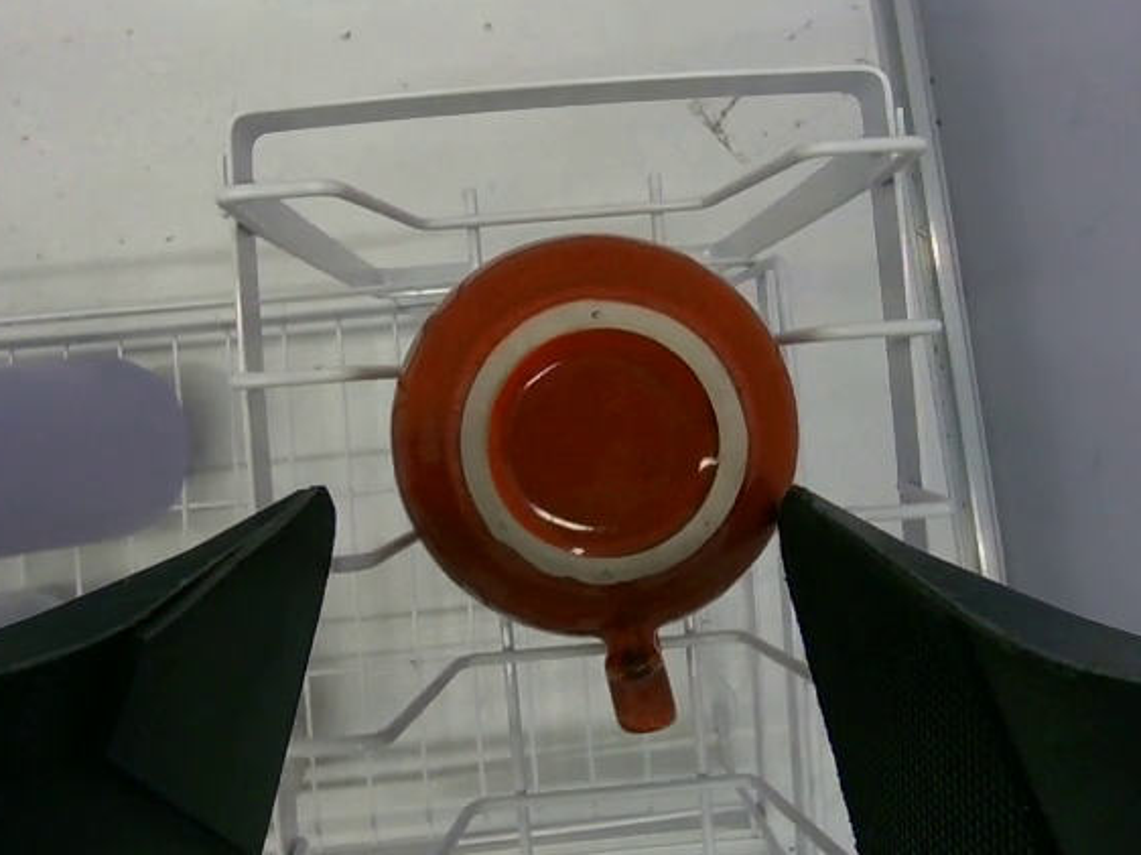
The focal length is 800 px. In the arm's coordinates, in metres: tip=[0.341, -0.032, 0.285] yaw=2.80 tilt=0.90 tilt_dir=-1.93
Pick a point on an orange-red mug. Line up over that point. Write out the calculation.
Orange-red mug: pixel (595, 413)
Where the gripper would land: (548, 476)
Error right in the image ≈ 0.008 m
Error up in the image ≈ 0.012 m
Image right, in the arm's axes = (cos(yaw), sin(yaw)) = (cos(2.80), sin(2.80)) = (-0.942, 0.335)
Image up, in the arm's axes = (-sin(yaw), cos(yaw)) = (-0.335, -0.942)
Move = error right · image right + error up · image up = 0.008 · (-0.942, 0.335) + 0.012 · (-0.335, -0.942) = (-0.012, -0.009) m
Target = tip + move = (0.341, -0.032) + (-0.012, -0.009) = (0.329, -0.041) m
Distance to move = √((-0.012)² + (-0.009)²) = 0.015 m
Lined up before the move (within 0.02 m)? 0.015 < 0.02, so yes
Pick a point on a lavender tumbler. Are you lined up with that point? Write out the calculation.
Lavender tumbler: pixel (49, 453)
Where the gripper would land: (548, 476)
Error right in the image ≈ -0.179 m
Error up in the image ≈ -0.005 m, after correcting for the viewing angle (in raw pixels, the point is above the landing spot)
Image right, in the arm's axes = (cos(yaw), sin(yaw)) = (cos(2.80), sin(2.80)) = (-0.942, 0.335)
Image up, in the arm's axes = (-sin(yaw), cos(yaw)) = (-0.335, -0.942)
Move = error right · image right + error up · image up = -0.179 · (-0.942, 0.335) + (-0.005) · (-0.335, -0.942) = (0.170, -0.055) m
Target = tip + move = (0.341, -0.032) + (0.170, -0.055) = (0.511, -0.087) m
Distance to move = √(0.170² + (-0.055)²) = 0.179 m
Lined up (within 0.02 m)? 0.179 ≥ 0.02, so no
